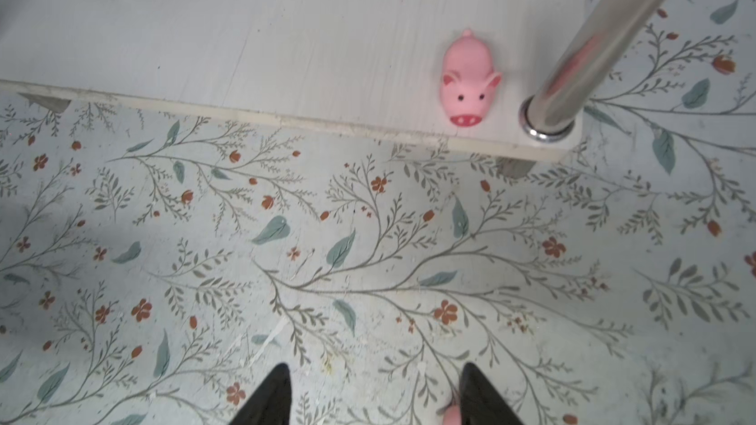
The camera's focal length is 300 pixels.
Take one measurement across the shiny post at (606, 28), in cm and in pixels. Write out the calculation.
True size ≈ 1.9 cm
Opposite edges: (590, 15), (628, 45)
Size in the image = √((628 - 590)² + (45 - 15)²) = 48 px
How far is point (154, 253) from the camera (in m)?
0.261
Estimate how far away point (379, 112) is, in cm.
19.6
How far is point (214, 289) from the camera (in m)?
0.246
